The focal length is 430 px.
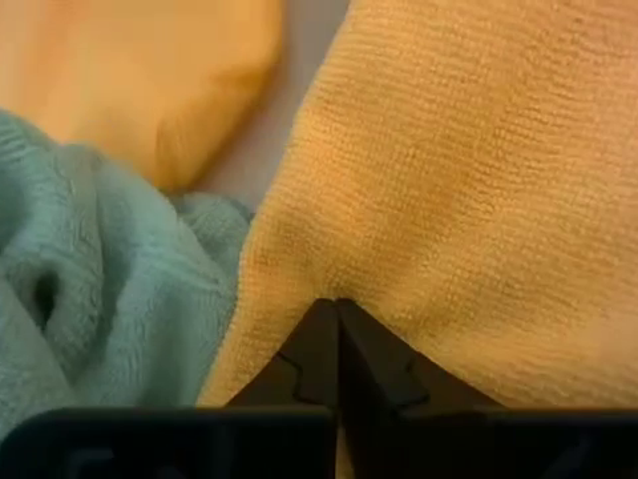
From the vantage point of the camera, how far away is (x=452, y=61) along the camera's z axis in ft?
0.321

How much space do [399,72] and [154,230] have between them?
73 millimetres

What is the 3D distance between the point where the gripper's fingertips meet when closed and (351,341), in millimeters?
26

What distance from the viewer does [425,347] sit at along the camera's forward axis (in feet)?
0.325

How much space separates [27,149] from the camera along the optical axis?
0.314 ft

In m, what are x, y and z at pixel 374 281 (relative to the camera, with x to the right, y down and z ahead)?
(0.013, 0.010, 0.105)

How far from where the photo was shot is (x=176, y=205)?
0.134 meters

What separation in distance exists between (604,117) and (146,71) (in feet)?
0.448

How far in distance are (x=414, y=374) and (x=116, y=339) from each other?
2.99 inches

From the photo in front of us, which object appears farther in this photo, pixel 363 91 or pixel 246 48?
pixel 246 48

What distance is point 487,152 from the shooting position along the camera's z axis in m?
0.100

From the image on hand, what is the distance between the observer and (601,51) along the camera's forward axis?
94 millimetres

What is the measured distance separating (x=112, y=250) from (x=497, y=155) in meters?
0.098

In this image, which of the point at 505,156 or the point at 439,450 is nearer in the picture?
the point at 439,450

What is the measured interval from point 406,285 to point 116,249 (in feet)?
0.246

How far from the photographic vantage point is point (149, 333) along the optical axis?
10.8cm

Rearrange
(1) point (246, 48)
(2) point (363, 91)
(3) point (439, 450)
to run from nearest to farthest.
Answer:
1. (3) point (439, 450)
2. (2) point (363, 91)
3. (1) point (246, 48)

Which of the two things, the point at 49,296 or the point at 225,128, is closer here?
the point at 49,296

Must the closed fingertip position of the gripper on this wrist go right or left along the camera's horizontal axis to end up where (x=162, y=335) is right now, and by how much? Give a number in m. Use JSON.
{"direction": "left", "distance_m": 0.046}

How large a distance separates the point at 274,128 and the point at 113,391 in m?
0.083

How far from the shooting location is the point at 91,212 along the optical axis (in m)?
0.106

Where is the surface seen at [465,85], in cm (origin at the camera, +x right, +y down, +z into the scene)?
(3.3, -3.4, 9.8)

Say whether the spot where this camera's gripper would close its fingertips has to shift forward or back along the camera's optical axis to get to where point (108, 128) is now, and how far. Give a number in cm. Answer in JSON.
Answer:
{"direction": "forward", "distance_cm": 3.9}

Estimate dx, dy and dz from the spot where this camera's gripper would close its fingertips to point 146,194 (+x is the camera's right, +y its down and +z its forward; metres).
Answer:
(-0.053, -0.032, 0.007)

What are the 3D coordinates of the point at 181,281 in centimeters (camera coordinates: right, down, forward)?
(-3.6, 1.1, 11.1)

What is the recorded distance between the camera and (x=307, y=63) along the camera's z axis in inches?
4.90

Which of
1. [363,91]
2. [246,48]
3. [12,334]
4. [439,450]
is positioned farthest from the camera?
[246,48]
